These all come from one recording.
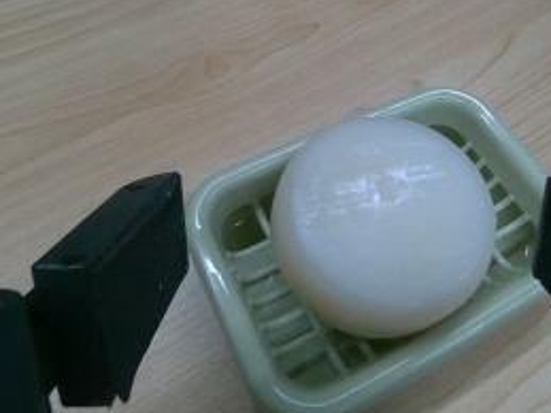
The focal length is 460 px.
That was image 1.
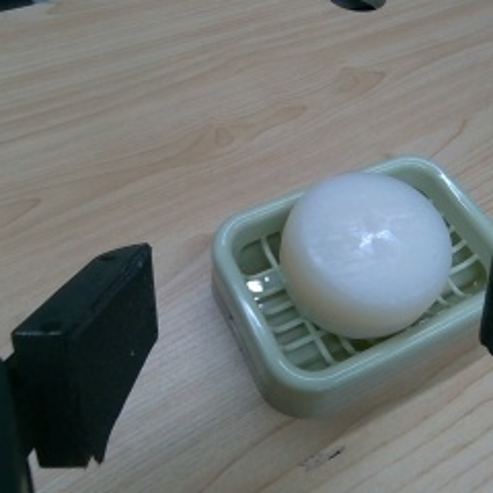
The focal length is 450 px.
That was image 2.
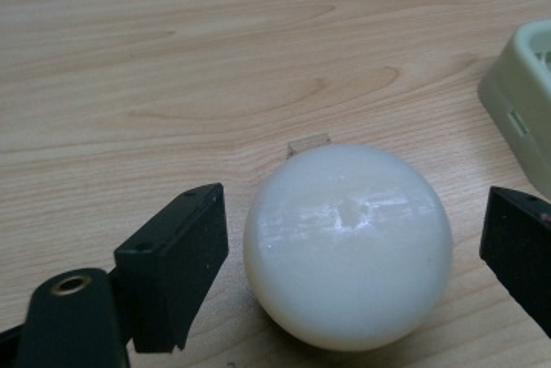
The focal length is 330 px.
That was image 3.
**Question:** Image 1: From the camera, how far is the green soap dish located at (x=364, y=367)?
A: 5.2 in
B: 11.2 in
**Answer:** A

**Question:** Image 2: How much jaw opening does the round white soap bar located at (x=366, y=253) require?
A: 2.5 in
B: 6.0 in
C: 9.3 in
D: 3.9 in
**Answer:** A

